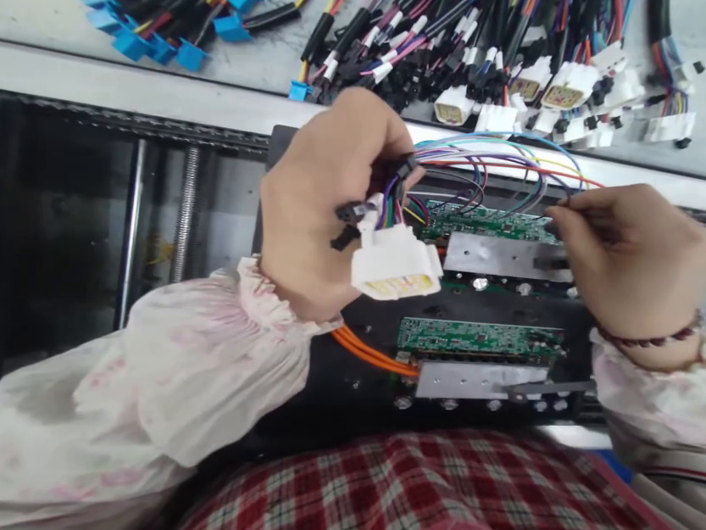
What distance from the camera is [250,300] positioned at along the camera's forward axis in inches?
5.33

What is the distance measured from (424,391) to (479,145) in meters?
0.235

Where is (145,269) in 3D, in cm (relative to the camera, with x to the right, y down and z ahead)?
(-22.2, 0.6, 34.9)

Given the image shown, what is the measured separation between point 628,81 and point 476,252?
0.198 metres

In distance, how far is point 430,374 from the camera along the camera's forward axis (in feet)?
0.670

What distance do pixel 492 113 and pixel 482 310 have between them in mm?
216

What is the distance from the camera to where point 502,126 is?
0.605 ft

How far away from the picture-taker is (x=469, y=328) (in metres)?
0.228

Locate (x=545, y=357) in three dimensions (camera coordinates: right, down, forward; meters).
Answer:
(0.185, 0.119, 0.228)

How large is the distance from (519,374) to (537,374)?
0.053 ft

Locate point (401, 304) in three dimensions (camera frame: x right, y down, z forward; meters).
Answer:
(0.044, 0.046, 0.230)

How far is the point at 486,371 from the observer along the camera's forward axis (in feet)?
0.662

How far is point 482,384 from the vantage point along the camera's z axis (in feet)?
0.666

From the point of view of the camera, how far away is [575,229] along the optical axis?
0.478 feet

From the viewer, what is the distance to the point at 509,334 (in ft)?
0.746

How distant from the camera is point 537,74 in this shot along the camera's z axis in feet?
0.554
